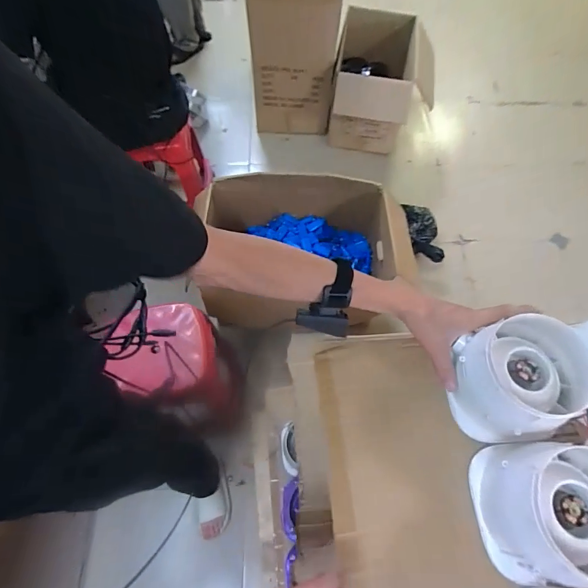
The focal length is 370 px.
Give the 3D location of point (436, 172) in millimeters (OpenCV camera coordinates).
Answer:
(774, -657, 2040)

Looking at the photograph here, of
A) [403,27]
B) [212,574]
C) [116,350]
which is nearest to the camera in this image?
[116,350]

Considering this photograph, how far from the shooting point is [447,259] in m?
1.86

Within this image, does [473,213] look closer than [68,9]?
No

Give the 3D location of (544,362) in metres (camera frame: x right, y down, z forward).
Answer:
(0.283, 0.077, 0.410)

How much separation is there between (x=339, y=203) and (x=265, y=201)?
29.0 centimetres

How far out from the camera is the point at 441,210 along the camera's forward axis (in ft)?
6.97

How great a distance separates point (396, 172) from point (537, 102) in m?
0.91

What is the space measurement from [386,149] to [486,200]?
639mm

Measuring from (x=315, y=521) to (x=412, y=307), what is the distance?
0.31m

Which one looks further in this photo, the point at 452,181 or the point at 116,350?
the point at 452,181

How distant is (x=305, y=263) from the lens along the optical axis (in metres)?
0.43

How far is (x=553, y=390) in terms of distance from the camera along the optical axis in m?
0.40

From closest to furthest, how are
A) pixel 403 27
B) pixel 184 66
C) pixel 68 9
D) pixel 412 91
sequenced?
pixel 68 9 < pixel 412 91 < pixel 403 27 < pixel 184 66

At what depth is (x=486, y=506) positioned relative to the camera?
1.283ft

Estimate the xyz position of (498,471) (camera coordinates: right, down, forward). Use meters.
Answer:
(0.222, 0.192, 0.388)

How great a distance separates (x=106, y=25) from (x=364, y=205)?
1.03 m

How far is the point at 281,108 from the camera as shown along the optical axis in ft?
6.44

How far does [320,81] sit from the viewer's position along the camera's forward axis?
5.949ft

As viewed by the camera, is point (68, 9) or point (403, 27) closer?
point (68, 9)

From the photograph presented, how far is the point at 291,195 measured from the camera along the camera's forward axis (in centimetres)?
144.7

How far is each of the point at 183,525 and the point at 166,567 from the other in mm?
114

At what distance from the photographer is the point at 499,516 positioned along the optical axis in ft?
1.23
